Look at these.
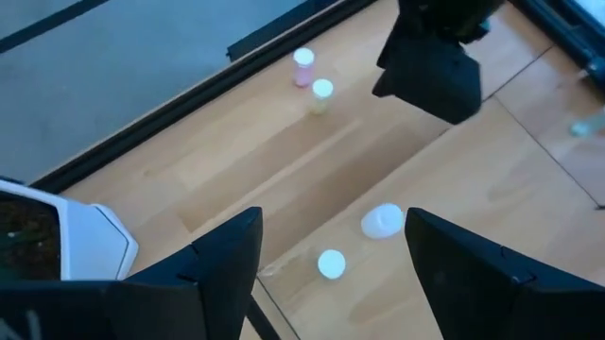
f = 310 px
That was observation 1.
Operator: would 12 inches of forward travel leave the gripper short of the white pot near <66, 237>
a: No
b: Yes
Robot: a
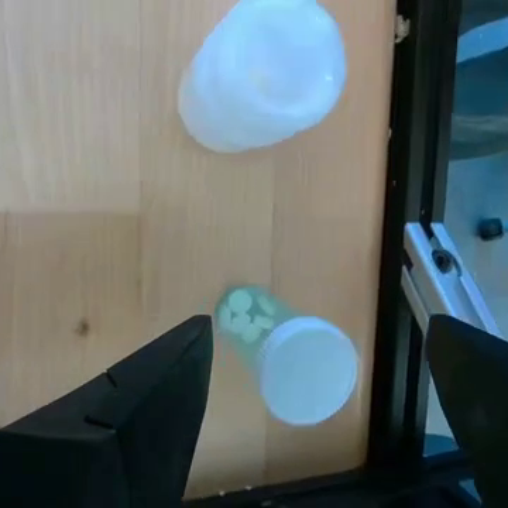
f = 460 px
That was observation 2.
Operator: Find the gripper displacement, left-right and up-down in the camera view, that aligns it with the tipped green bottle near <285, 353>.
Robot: Left 0.3 inches, then down 0.2 inches
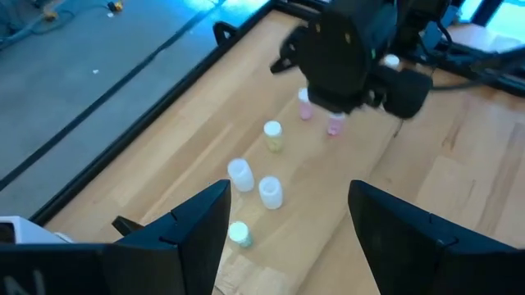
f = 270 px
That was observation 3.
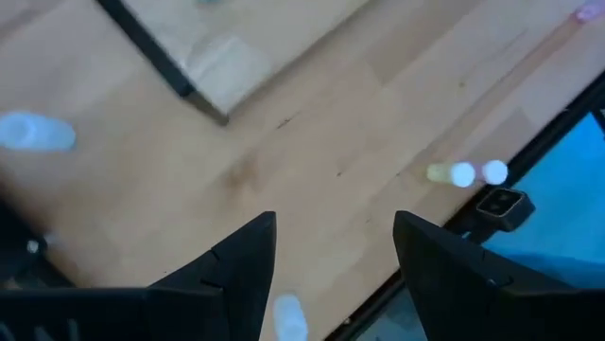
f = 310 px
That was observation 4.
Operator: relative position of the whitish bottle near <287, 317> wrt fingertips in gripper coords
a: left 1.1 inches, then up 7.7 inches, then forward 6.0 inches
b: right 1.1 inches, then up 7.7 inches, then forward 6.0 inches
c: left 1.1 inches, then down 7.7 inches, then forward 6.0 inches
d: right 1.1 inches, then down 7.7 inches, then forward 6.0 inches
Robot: c
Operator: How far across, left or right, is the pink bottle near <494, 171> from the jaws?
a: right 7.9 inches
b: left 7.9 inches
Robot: a
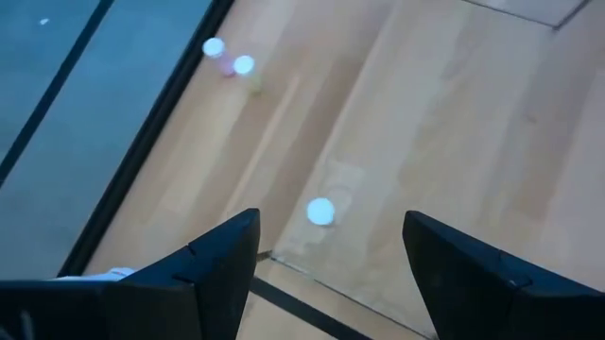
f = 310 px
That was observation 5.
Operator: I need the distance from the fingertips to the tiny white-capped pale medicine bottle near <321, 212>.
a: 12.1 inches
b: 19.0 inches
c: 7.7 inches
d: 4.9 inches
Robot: c
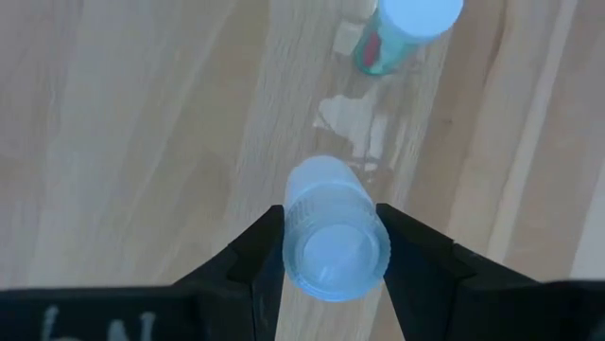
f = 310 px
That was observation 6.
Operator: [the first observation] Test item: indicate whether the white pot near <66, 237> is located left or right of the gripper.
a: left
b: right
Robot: a
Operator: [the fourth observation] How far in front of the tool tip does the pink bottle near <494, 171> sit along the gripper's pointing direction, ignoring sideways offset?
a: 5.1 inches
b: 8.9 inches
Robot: b
